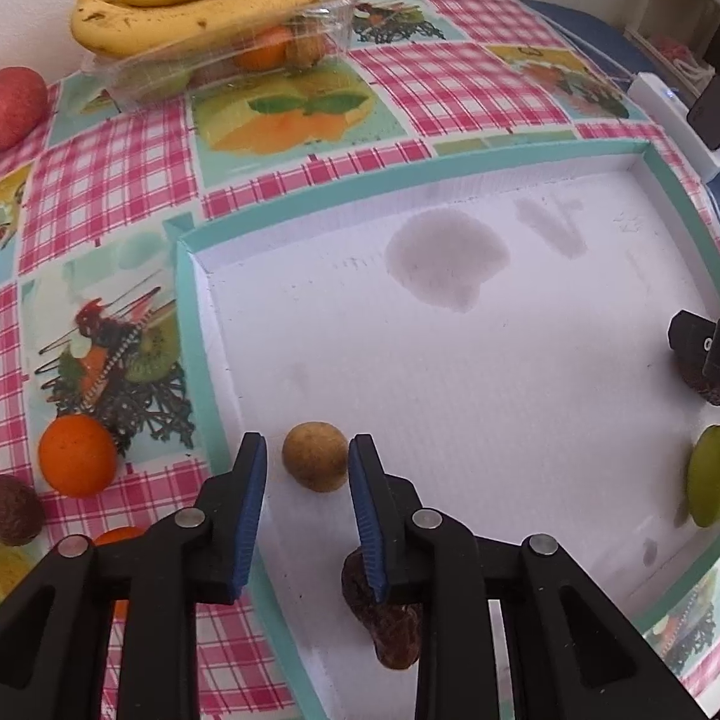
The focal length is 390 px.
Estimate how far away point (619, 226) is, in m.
0.165
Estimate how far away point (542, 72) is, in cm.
21.3
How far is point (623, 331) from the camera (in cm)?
14.8
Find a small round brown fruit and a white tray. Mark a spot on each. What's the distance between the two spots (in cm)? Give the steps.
Small round brown fruit: at (315, 449), depth ≈ 12.9 cm
White tray: at (531, 406), depth ≈ 14.3 cm
Offset across the image ≈ 9.2 cm
Depth offset = 14.3 - 12.9 = 1.4 cm
Distance = √(offset across the image² + depth offset²) = √(9.2² + 1.4²) = 9.3 cm
